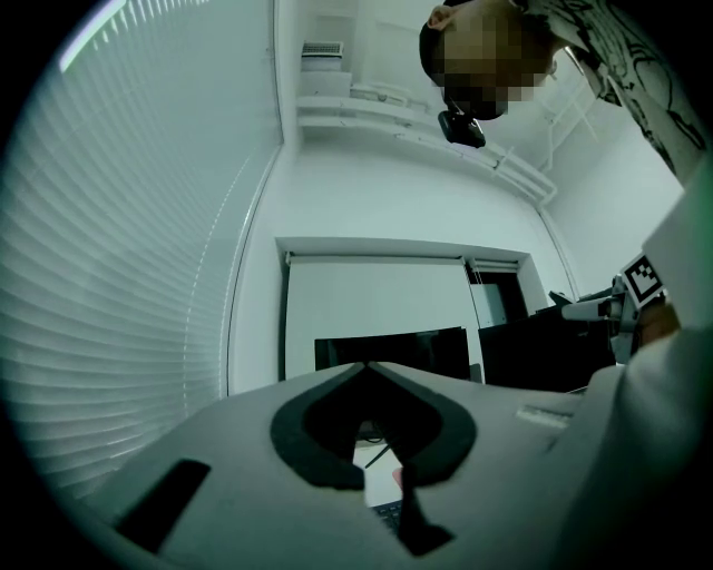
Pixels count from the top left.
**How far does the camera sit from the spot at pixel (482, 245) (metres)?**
1.091 metres

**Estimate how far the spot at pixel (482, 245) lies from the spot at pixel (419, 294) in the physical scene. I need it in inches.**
26.1 inches

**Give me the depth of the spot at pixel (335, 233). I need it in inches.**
36.3 inches

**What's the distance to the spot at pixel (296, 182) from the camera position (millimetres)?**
1054 millimetres

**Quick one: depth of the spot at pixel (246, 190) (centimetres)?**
55.4 centimetres

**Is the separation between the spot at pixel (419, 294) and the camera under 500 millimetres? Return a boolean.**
false

